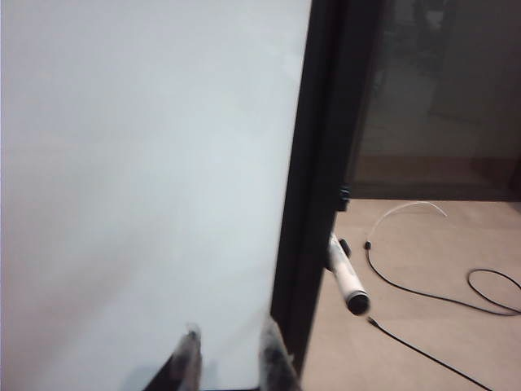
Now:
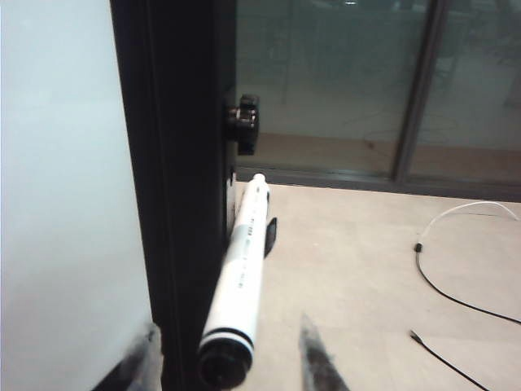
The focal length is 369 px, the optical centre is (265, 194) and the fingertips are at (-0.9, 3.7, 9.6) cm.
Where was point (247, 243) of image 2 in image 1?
[341, 253]
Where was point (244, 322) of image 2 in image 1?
[363, 287]
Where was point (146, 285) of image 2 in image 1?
[271, 285]
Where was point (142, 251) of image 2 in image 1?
[275, 263]
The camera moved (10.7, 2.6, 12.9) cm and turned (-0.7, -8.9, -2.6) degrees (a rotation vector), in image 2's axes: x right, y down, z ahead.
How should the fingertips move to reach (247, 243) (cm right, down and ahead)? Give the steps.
In image 1: (341, 253)
Lens distortion: small
Without the rotation = (341, 253) rotated by (0.7, 8.9, 2.6) degrees = (400, 256)
Disparity in x = 400 - 247 = 153 px
Pixels from centre = 400 - 265 = 135 px
Depth = (focal length · move right - pixels from centre · move ahead) / disparity = (369 · 10.7 - 135 · 12.9) / 153 = (3948.3 - 1741.5) / 153 = 2206.8 / 153 = 14.4 cm
Right of the camera = (x - centre x) · depth / focal length = (247 - 265) · 14.4 / 369 = -0.7 cm
Down from the camera = (y - centre y) · depth / focal length = (243 - 194) · 14.4 / 369 = 1.9 cm
From the fingertips = (right, down, depth) - fingertips = (-0.7, 1.9, 14.4) - (-0.9, 3.7, 9.6) = (0.2, -1.8, 4.8) cm
Between the fingers? no
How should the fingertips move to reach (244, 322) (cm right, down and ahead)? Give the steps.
In image 1: (363, 287)
Lens distortion: small
Without the rotation = (363, 287) rotated by (0.7, 8.9, 2.6) degrees = (423, 293)
Disparity in x = 423 - 244 = 179 px
Pixels from centre = 423 - 265 = 158 px
Depth = (focal length · move right - pixels from centre · move ahead) / disparity = (369 · 10.7 - 158 · 12.9) / 179 = (3948.3 - 2038.2) / 179 = 1910.1 / 179 = 10.7 cm
Right of the camera = (x - centre x) · depth / focal length = (244 - 265) · 10.7 / 369 = -0.6 cm
Down from the camera = (y - centre y) · depth / focal length = (322 - 194) · 10.7 / 369 = 3.7 cm
From the fingertips = (right, down, depth) - fingertips = (-0.6, 3.7, 10.7) - (-0.9, 3.7, 9.6) = (0.3, 0.0, 1.1) cm
Between the fingers? maybe
